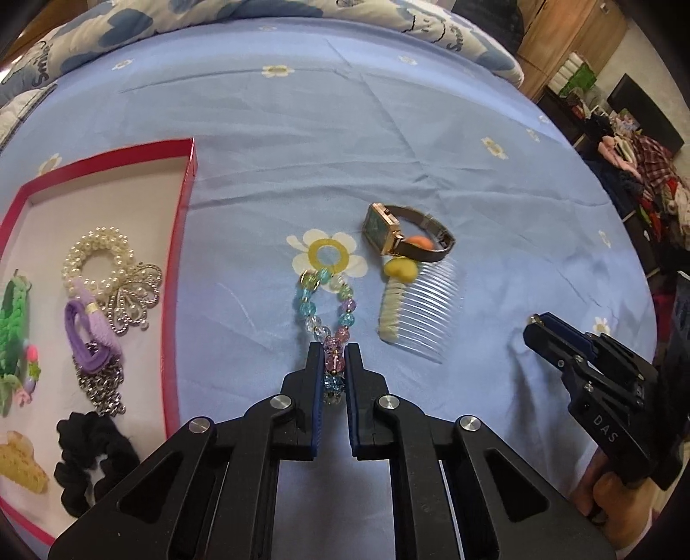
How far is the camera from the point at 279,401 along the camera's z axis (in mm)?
76

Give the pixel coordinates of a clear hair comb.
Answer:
(421, 315)

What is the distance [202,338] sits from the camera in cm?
12.6

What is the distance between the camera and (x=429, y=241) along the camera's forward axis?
182 millimetres

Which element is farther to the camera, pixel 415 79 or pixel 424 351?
pixel 415 79

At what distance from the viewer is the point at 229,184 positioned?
176 millimetres

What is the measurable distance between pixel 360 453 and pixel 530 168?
1.556 feet

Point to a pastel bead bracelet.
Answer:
[321,297]

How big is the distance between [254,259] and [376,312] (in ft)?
0.259

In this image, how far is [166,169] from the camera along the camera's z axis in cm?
16.7

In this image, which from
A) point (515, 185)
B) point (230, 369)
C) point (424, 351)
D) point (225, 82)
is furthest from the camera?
point (515, 185)

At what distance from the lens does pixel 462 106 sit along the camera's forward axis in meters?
0.351

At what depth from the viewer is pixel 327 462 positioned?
0.110m

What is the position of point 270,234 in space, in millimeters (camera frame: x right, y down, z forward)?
(-40, -32, 164)

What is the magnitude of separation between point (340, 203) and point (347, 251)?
0.042 metres

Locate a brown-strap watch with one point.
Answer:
(406, 235)

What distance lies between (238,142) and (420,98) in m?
0.287

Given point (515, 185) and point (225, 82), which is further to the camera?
point (515, 185)

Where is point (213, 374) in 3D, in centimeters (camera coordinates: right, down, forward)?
(-6.0, 4.6, 11.9)

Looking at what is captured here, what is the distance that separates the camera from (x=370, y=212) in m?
0.172

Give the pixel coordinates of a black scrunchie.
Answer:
(91, 457)

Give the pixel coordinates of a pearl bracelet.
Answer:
[97, 259]

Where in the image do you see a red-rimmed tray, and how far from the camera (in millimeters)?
[144,208], 151 millimeters
